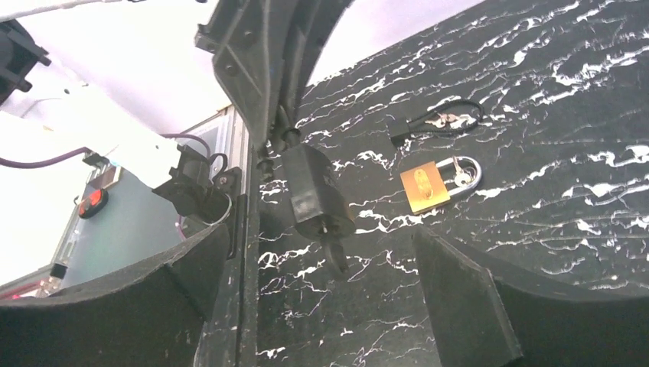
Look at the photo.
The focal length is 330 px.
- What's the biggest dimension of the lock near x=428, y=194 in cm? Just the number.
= 9.9
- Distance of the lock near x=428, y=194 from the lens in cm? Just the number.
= 42.8
